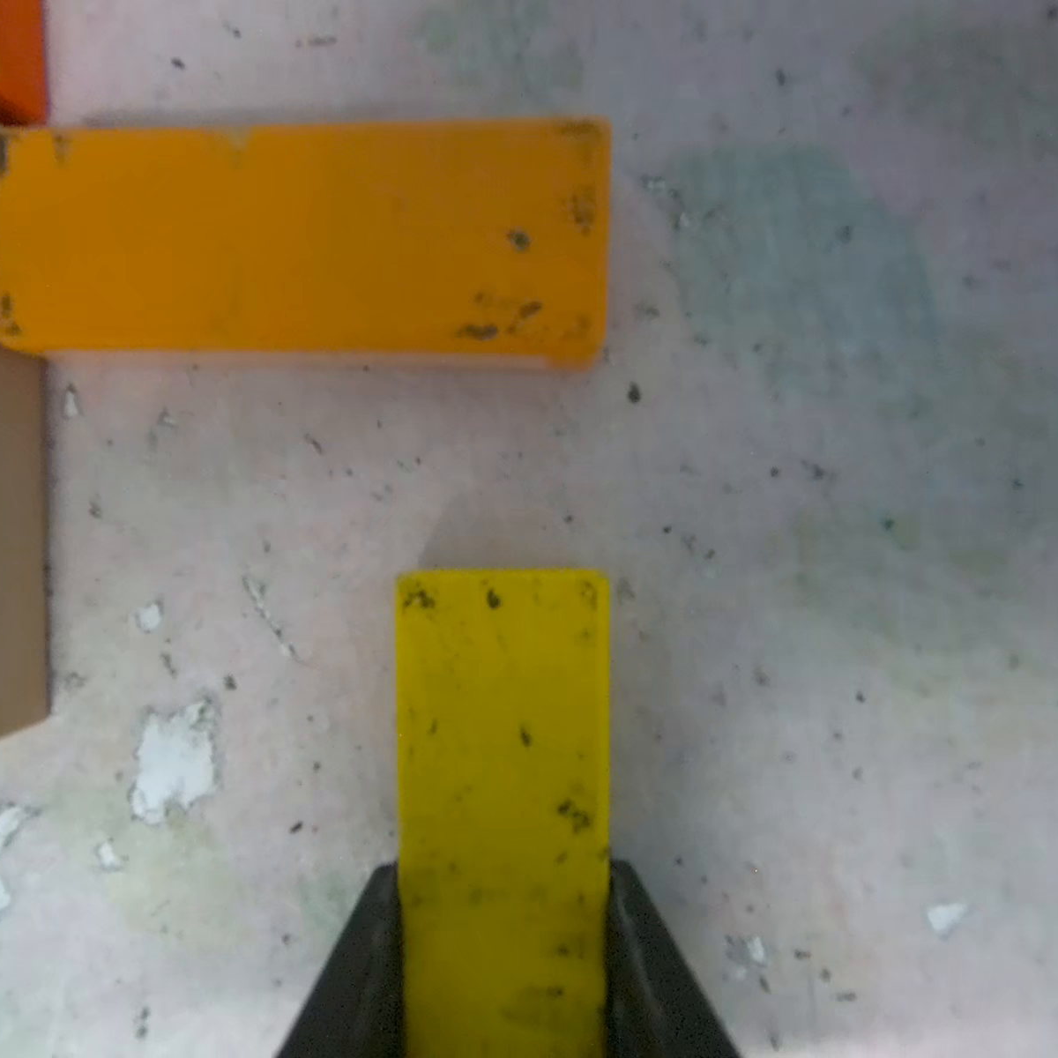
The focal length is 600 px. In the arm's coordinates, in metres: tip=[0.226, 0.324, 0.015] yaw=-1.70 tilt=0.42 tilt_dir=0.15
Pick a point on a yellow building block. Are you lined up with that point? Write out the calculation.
Yellow building block: pixel (525, 773)
Spot straight below the gripper: (494, 888)
Error right in the image ≈ 0.006 m
Error up in the image ≈ 0.025 m
Image right, in the arm's axes = (cos(yaw), sin(yaw)) = (cos(-1.70), sin(-1.70)) = (-0.129, -0.992)
Image up, in the arm's axes = (-sin(yaw), cos(yaw)) = (0.992, -0.129)
Move = error right · image right + error up · image up = 0.006 · (-0.129, -0.992) + 0.025 · (0.992, -0.129) = (0.024, -0.009) m
Goal = tip + move = (0.226, 0.324) + (0.024, -0.009) = (0.250, 0.315) m
Distance to move = √(0.024² + (-0.009)²) = 0.026 m
Lined up (within 0.02 m)? 0.026 ≥ 0.02, so no
